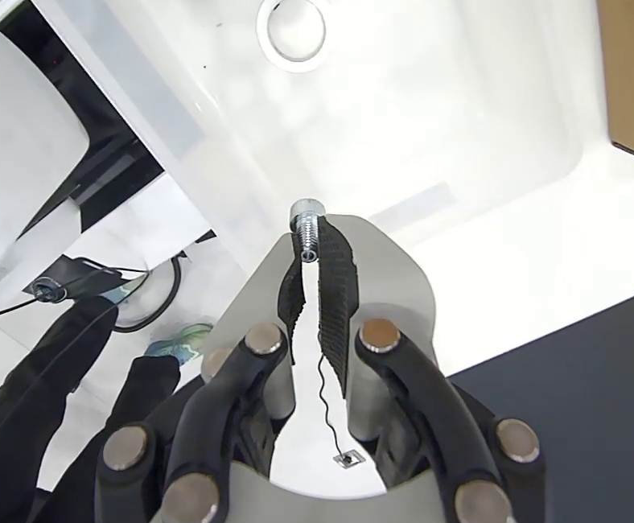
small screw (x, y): x=308, y=224
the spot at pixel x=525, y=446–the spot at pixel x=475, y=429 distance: 0.4 inches
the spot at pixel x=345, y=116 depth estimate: 10.7 inches
